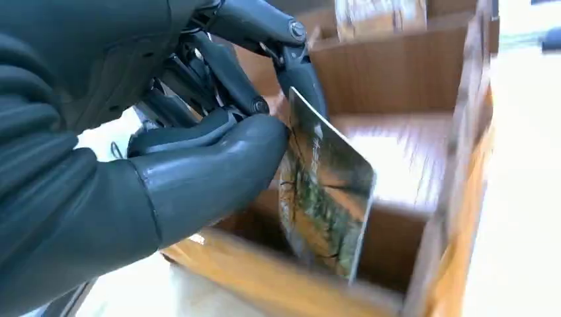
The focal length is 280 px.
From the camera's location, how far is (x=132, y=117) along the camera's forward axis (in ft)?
1.684

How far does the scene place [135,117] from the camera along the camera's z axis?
20.49 inches
